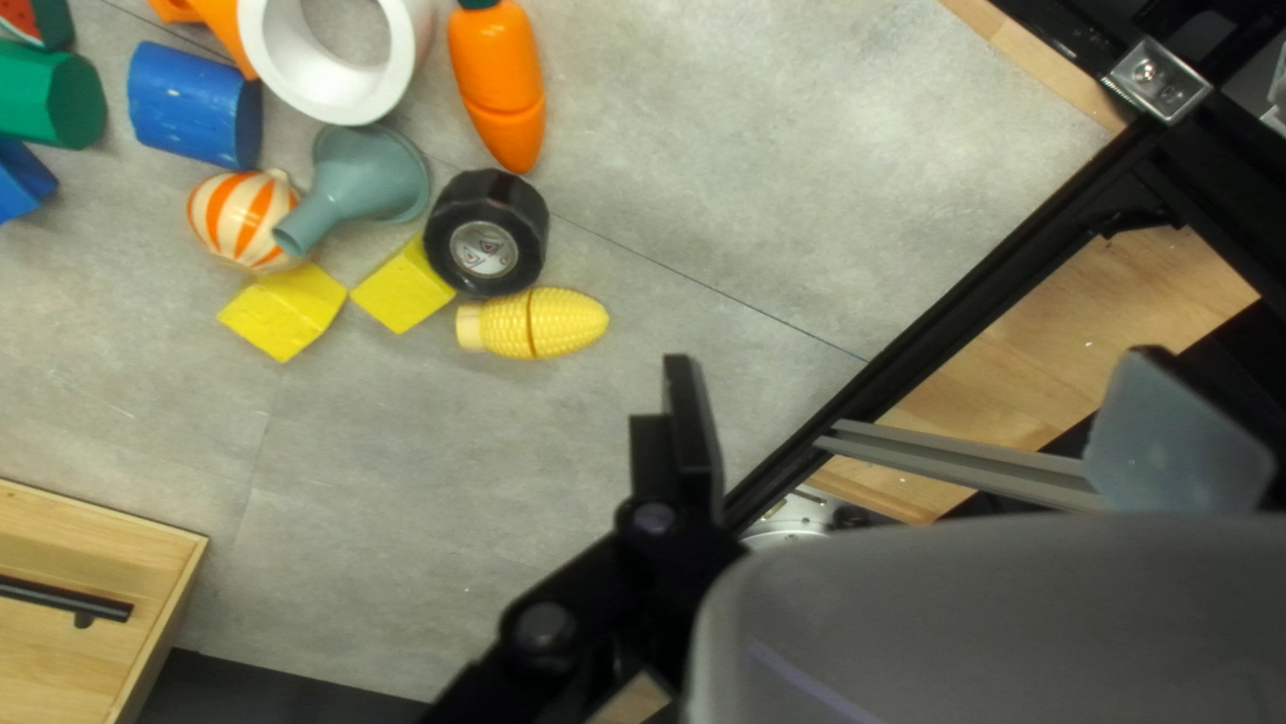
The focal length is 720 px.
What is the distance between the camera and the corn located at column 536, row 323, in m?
0.367 m.

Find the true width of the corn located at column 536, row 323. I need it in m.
0.036 m.

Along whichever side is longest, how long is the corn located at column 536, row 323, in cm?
8.0 cm.

